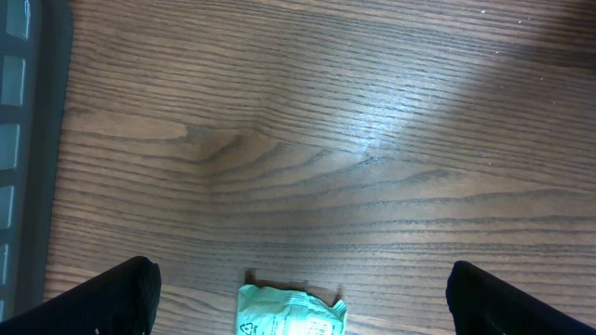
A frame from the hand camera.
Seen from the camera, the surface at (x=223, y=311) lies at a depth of 23.0 centimetres.
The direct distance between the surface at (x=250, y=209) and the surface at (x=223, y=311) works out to 8.3 centimetres.
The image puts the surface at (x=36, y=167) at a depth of 19.4 centimetres.
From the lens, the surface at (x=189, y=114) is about 21.4 centimetres away.
